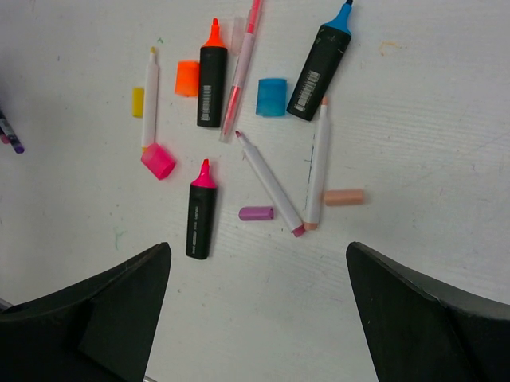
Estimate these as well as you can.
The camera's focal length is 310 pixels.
- In the camera image, which way does the gripper travel when it goes straight from the orange cap seen at <188, 69> over to the blue cap seen at <272, 99>: left or right?
- Right.
- If I tell you to grab whichever is farther left in the image, which do you take, the orange cap seen at <188, 69> or the blue cap seen at <272, 99>?
- The orange cap.
